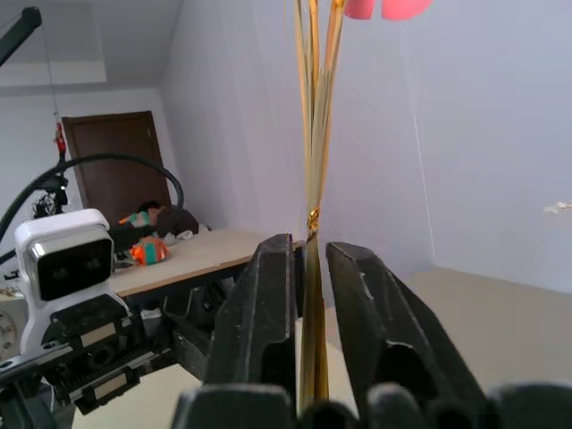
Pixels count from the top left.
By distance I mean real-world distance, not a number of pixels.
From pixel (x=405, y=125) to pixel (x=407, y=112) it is 0.031 meters.
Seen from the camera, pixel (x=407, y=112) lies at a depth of 0.833 meters.
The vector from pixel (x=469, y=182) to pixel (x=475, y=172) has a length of 0.024 meters.
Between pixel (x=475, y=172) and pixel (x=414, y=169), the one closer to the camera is pixel (x=475, y=172).
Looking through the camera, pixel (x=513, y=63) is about 0.605 meters away.
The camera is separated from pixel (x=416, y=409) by 0.052 meters.
